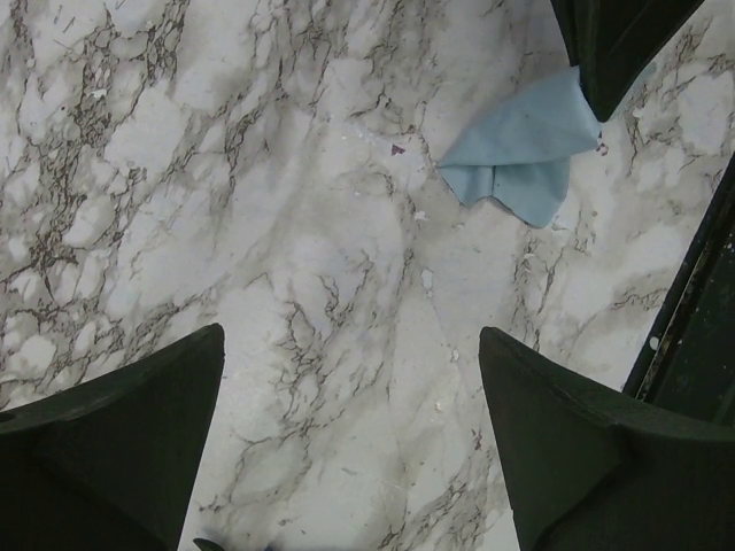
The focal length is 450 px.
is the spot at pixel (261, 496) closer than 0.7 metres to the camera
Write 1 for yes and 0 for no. 1
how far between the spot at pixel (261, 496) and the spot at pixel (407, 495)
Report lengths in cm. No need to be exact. Around 10 centimetres.
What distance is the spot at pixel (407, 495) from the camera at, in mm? 296 millimetres.
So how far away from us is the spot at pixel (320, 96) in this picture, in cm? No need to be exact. Looks like 30 centimetres.
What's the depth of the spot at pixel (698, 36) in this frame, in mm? Close to 307 millimetres.
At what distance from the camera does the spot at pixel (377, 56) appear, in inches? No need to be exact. That's 12 inches.
